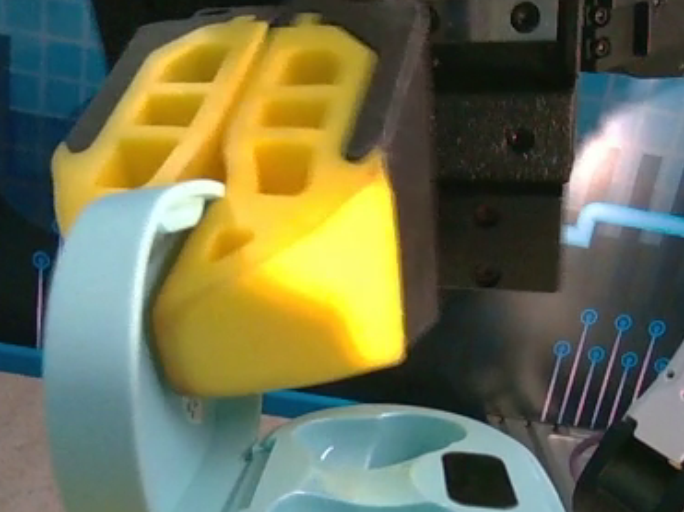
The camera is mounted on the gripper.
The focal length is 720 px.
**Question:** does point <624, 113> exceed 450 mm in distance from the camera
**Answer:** yes

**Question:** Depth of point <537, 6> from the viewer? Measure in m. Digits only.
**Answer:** 0.14

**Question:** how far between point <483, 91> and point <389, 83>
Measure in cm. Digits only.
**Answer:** 5

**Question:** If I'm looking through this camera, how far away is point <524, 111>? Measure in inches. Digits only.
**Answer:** 6

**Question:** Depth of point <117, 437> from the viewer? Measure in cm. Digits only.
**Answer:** 6

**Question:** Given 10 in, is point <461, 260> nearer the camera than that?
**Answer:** yes

